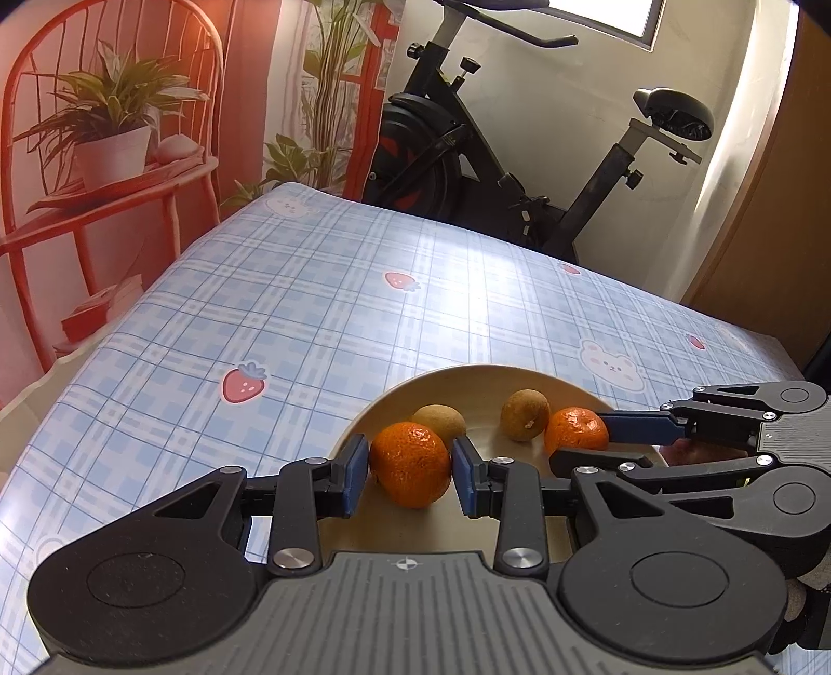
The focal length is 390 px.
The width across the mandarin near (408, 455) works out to 28 millimetres.
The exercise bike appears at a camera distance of 1051 millimetres.
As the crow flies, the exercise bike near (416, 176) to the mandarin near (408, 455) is 1067 millimetres.
